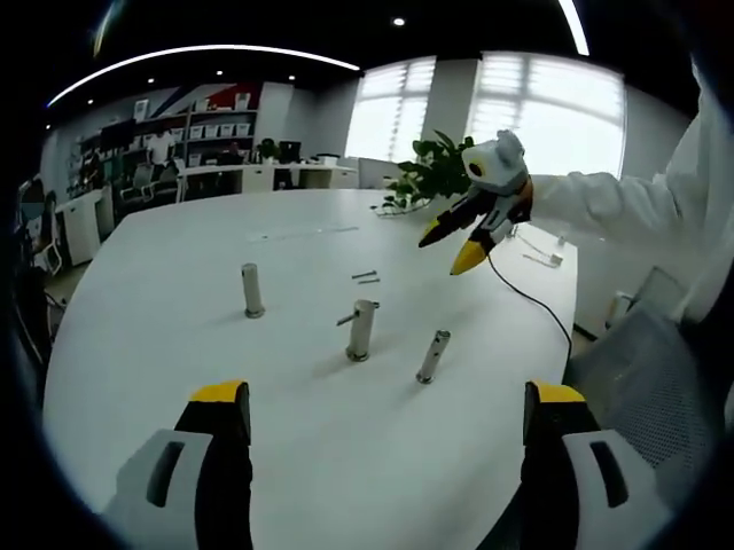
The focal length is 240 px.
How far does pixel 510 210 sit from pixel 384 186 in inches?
62.38

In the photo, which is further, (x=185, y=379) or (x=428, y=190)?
(x=428, y=190)

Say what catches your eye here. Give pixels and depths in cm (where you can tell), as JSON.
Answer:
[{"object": "cable", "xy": [530, 298]}, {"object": "potted plant", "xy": [435, 173], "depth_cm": 81.4}]

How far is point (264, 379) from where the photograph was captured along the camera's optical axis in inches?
7.65

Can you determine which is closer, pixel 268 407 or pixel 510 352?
pixel 268 407

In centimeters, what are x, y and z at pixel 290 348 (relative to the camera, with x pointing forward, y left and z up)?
(23.7, 9.7, -7.3)

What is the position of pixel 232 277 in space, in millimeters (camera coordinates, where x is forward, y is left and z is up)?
(329, 236, 3)

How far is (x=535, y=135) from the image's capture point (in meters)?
1.755

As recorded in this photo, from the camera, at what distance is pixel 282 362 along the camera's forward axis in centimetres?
21.8

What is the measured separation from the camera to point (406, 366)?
24.8cm

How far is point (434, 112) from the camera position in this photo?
2.430 metres

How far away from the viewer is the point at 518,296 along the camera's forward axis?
0.452m

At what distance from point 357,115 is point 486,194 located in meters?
4.269

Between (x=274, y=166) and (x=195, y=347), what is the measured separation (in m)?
2.937

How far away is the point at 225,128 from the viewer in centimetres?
333.0

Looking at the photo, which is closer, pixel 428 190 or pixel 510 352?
pixel 510 352

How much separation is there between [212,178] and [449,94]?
160.24 inches

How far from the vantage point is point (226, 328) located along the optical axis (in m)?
0.237
